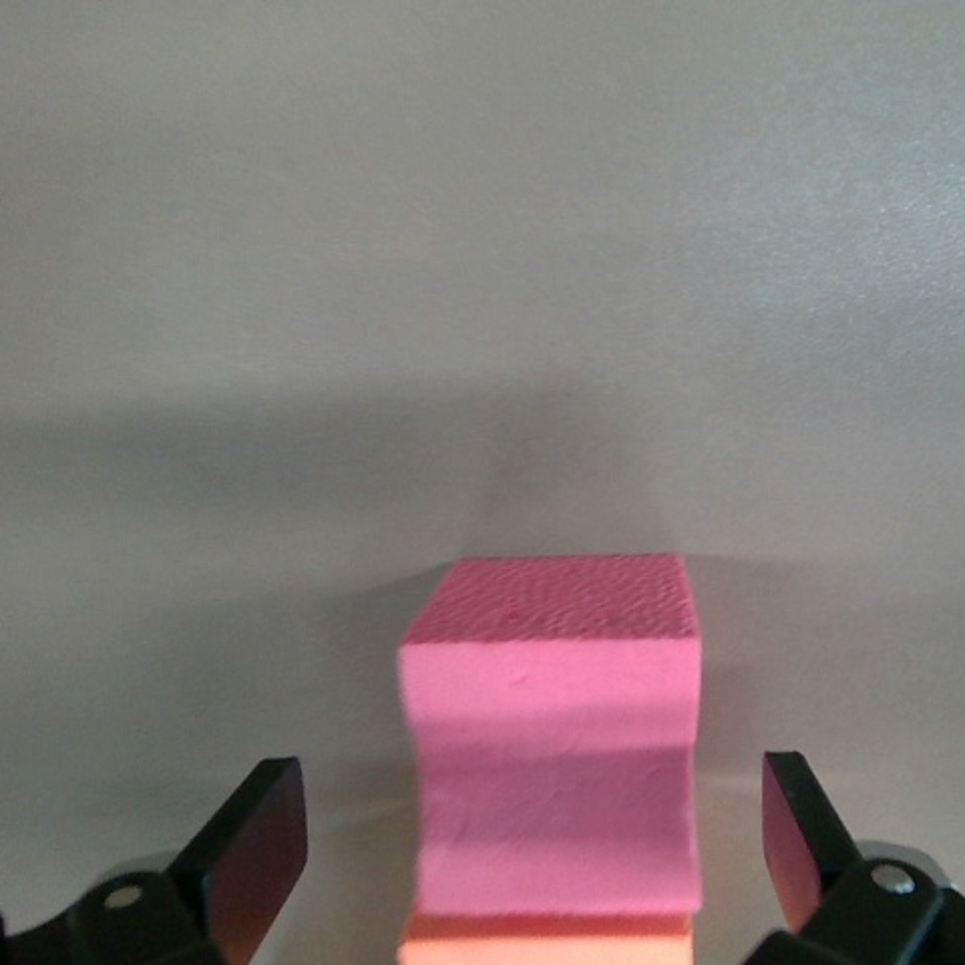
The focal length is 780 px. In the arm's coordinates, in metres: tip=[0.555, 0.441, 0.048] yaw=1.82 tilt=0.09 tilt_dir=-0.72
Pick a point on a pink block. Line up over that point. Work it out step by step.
Pink block: pixel (551, 724)
Where the gripper would land: (534, 768)
Offset right in the image ≈ 0.005 m
Offset up in the image ≈ 0.016 m
Image right, in the arm's axes = (cos(yaw), sin(yaw)) = (cos(1.82), sin(1.82)) = (-0.247, 0.969)
Image up, in the arm's axes = (-sin(yaw), cos(yaw)) = (-0.969, -0.247)
Move = offset right × image right + offset up × image up = 0.005 × (-0.247, 0.969) + 0.016 × (-0.969, -0.247) = (-0.017, 0.001) m
Goal = tip + move = (0.555, 0.441) + (-0.017, 0.001) = (0.538, 0.442) m
Distance to move = √((-0.017)² + 0.001²) = 0.017 m
Lined up before the move (within 0.02 m)? 0.017 < 0.02, so yes
